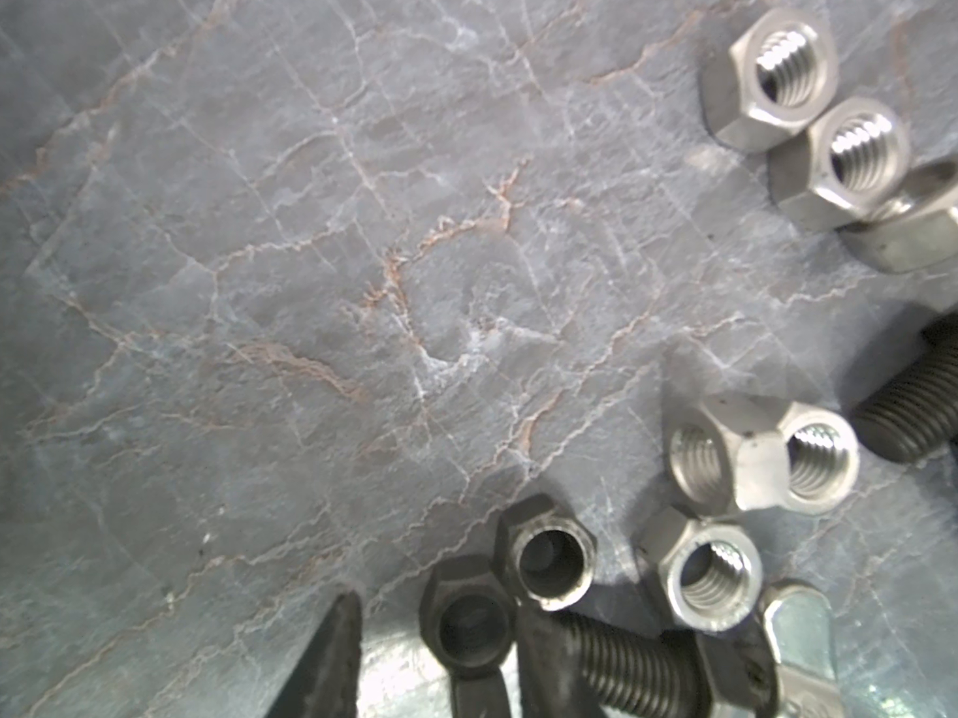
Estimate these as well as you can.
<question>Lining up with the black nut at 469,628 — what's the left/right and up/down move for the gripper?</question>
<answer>Correction is 0.008 m to the right and 0.004 m down.</answer>
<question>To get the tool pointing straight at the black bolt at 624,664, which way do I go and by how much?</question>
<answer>Adjust 0.041 m to the right and 0.009 m down.</answer>
